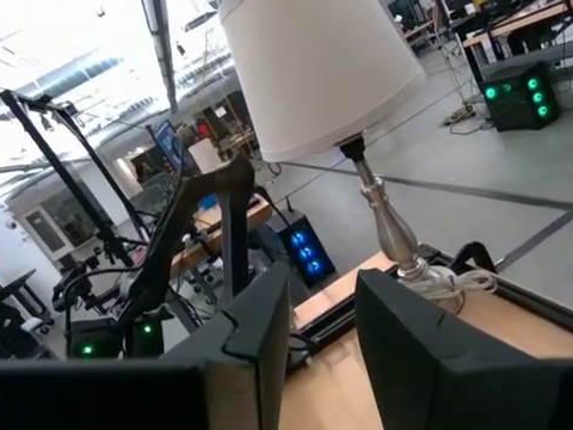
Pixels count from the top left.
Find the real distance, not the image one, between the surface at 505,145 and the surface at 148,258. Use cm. 334.3 centimetres.
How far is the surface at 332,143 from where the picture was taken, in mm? 464 millimetres.
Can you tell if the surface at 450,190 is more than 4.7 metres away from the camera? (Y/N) N.
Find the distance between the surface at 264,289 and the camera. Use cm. 8.6 centimetres.
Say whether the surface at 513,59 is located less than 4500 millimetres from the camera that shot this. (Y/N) Y.
